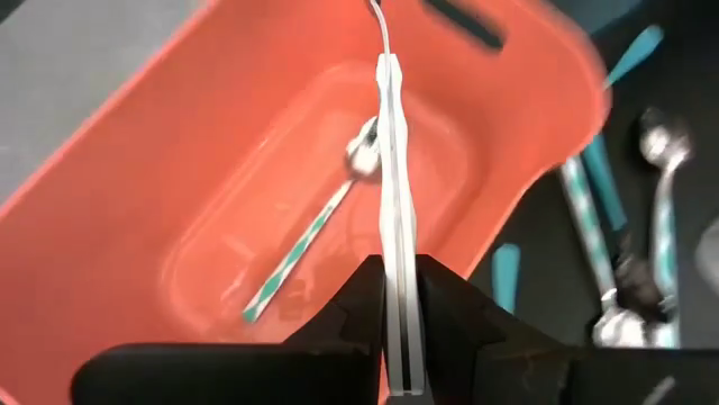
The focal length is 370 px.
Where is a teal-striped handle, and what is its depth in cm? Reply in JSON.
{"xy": [261, 299], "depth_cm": 26.3}
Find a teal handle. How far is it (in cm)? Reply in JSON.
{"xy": [506, 259], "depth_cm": 28.7}
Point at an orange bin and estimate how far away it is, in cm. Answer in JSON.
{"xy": [153, 223], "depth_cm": 22.8}
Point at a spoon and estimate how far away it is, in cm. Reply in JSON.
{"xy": [363, 146], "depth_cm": 28.1}
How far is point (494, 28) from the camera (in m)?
0.202
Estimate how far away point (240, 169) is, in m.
0.272
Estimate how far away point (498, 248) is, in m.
0.289
